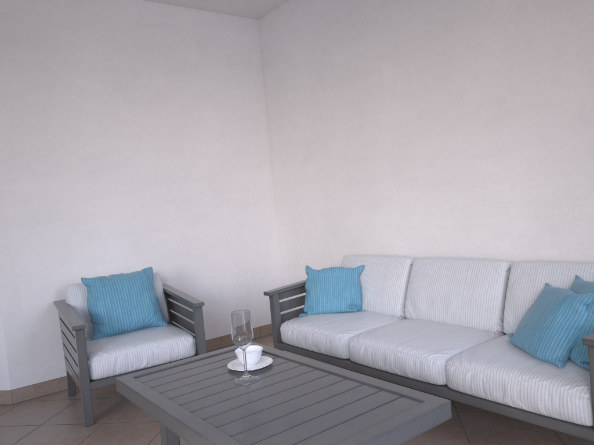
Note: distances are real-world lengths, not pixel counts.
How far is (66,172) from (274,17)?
2.22 meters

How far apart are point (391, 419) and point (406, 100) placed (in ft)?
7.82

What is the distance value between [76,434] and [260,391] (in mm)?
1523

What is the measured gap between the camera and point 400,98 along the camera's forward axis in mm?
3492

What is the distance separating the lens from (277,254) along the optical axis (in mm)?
4799

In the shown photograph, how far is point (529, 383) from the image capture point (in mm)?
2066

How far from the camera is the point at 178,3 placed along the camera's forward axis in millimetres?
4220

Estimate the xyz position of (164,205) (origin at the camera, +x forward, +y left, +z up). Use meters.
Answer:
(4.15, 1.07, 0.13)

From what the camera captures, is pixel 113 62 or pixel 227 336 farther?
pixel 227 336

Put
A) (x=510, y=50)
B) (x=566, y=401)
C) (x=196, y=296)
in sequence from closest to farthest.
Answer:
(x=566, y=401) < (x=510, y=50) < (x=196, y=296)

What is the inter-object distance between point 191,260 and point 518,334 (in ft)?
8.88

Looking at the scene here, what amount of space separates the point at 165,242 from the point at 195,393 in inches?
90.3

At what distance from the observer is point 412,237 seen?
3521mm

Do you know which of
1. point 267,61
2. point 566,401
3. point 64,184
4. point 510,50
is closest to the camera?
point 566,401

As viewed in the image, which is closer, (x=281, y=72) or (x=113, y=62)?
(x=113, y=62)

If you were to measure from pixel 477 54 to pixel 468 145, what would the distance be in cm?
53

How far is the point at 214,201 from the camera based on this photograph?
4.42 meters

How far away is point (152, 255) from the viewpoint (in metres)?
4.08

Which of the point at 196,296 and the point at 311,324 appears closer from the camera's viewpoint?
the point at 311,324

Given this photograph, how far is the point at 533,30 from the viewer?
273 cm

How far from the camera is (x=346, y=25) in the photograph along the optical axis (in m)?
3.84

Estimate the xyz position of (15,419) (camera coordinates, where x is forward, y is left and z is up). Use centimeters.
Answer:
(319, 174, -122)

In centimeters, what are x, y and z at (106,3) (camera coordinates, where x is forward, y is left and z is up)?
(392, 145, 167)
